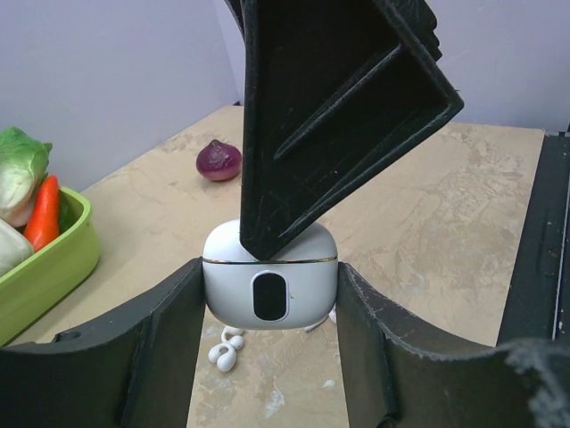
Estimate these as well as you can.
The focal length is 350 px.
Which is closer: point (468, 127), point (273, 136)? Format: JSON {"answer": "point (273, 136)"}
Depth ordering question: point (168, 292) in front of point (151, 407) relative to the camera? Format: JSON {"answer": false}
How far would I have to move to get from point (273, 136) to point (521, 283) in a straight line, in centimetres? Format: JSON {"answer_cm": 33.7}
Give the depth of point (391, 54) relative to the camera. Answer in centimetres. Format: JSON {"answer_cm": 9.2}
I need to know if point (502, 19) is closer than 100 cm to the camera. Format: JSON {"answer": true}
